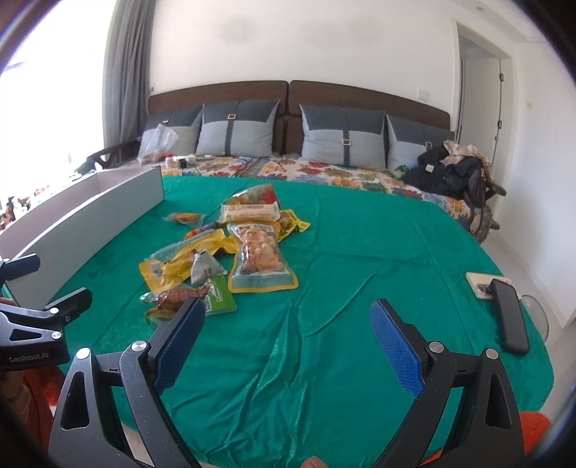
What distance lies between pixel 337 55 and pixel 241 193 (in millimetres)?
1571

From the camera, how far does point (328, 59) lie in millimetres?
1221

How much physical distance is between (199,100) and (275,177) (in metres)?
1.09

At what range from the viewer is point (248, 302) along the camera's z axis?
270 mm

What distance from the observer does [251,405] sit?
0.16m

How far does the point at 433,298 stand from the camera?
273 millimetres

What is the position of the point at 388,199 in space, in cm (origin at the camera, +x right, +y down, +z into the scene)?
(31.7, -11.9, 62.3)

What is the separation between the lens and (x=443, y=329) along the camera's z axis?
0.22 m

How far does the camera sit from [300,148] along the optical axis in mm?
1449

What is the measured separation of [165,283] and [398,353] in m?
0.29

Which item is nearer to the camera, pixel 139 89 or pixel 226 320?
pixel 226 320

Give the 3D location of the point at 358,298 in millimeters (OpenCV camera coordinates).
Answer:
(99, 81, 281)

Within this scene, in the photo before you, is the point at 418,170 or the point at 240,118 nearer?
the point at 418,170

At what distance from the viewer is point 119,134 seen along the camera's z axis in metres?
1.41

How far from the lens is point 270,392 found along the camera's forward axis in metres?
0.17

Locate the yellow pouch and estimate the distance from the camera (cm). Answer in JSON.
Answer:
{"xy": [179, 266], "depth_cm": 29.4}

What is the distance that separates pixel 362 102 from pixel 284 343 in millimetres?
1596

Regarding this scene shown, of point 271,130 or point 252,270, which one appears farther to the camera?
point 271,130
